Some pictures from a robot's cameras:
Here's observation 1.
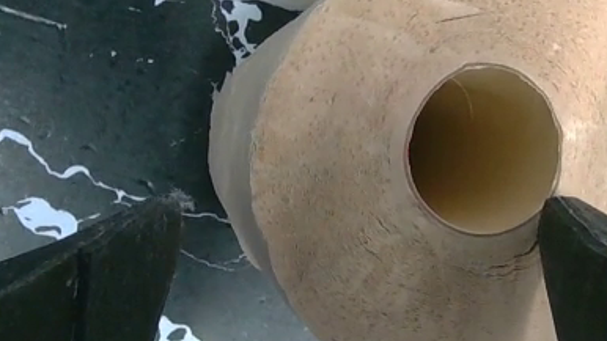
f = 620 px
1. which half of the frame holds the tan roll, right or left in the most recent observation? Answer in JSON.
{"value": "right"}
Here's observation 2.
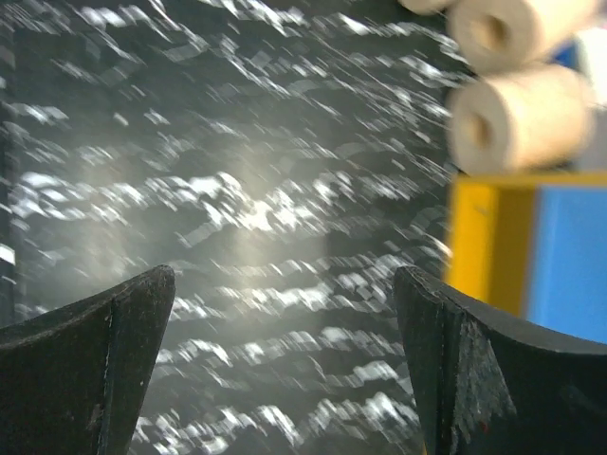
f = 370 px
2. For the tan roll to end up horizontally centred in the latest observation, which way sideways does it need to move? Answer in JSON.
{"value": "left"}
